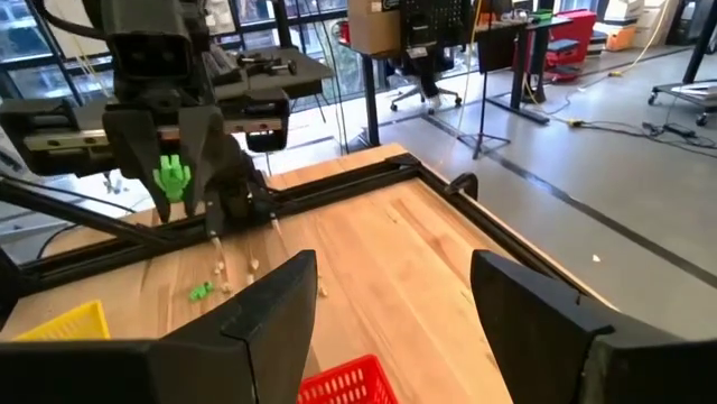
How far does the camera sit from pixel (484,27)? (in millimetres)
2516 mm.
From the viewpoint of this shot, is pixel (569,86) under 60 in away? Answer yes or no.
No.
